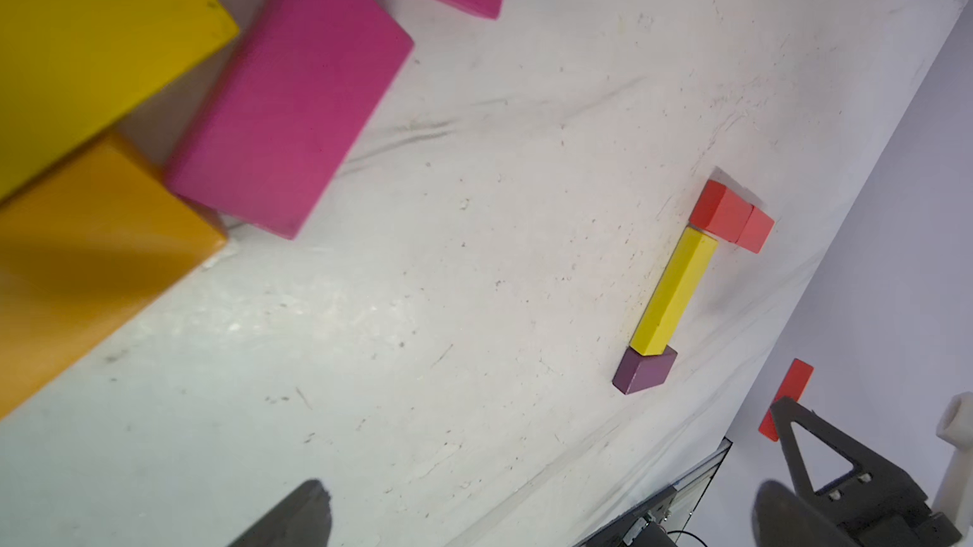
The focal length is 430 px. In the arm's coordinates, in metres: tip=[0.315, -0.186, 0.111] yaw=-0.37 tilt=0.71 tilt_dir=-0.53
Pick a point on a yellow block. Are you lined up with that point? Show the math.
Yellow block: pixel (86, 14)
Going straight down, the gripper lands at: (379, 300)
Offset right in the image ≈ -0.041 m
Offset up in the image ≈ 0.088 m
Image right, in the arm's axes = (cos(yaw), sin(yaw)) = (cos(-0.37), sin(-0.37)) = (0.932, -0.362)
Image up, in the arm's axes = (-sin(yaw), cos(yaw)) = (0.362, 0.932)
Move = offset right × image right + offset up × image up = -0.041 × (0.932, -0.362) + 0.088 × (0.362, 0.932) = (-0.006, 0.097) m
Goal = tip + move = (0.315, -0.186) + (-0.006, 0.097) = (0.309, -0.089) m
Length of the move = √((-0.006)² + 0.097²) = 0.097 m
Lined up (within 0.02 m)? 0.097 ≥ 0.02, so no
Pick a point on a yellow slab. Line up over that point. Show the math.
Yellow slab: pixel (692, 251)
Going straight down, the gripper lands at: (379, 300)
Offset right in the image ≈ 0.198 m
Offset up in the image ≈ -0.054 m (measured in the arm's xy plane; from this camera angle, the point appears above the landing spot)
Image right, in the arm's axes = (cos(yaw), sin(yaw)) = (cos(-0.37), sin(-0.37)) = (0.932, -0.362)
Image up, in the arm's axes = (-sin(yaw), cos(yaw)) = (0.362, 0.932)
Move = offset right × image right + offset up × image up = 0.198 × (0.932, -0.362) + (-0.054) × (0.362, 0.932) = (0.165, -0.122) m
Goal = tip + move = (0.315, -0.186) + (0.165, -0.122) = (0.480, -0.308) m
Length of the move = √(0.165² + (-0.122)²) = 0.205 m
Already lined up (within 0.02 m)? 0.205 ≥ 0.02, so no
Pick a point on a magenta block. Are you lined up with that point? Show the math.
Magenta block: pixel (322, 54)
Going straight down, the gripper lands at: (379, 300)
Offset right in the image ≈ -0.004 m
Offset up in the image ≈ 0.079 m
Image right, in the arm's axes = (cos(yaw), sin(yaw)) = (cos(-0.37), sin(-0.37)) = (0.932, -0.362)
Image up, in the arm's axes = (-sin(yaw), cos(yaw)) = (0.362, 0.932)
Move = offset right × image right + offset up × image up = -0.004 × (0.932, -0.362) + 0.079 × (0.362, 0.932) = (0.025, 0.075) m
Goal = tip + move = (0.315, -0.186) + (0.025, 0.075) = (0.340, -0.111) m
Length of the move = √(0.025² + 0.075²) = 0.079 m
Lined up (within 0.02 m)? 0.079 ≥ 0.02, so no
